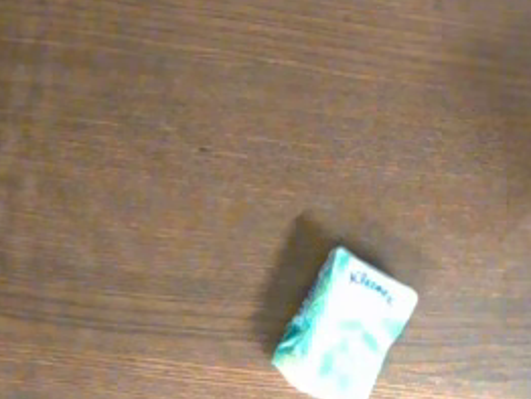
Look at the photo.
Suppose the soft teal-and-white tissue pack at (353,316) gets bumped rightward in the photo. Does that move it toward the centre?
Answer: No.
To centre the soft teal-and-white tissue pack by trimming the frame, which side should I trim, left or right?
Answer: Left.
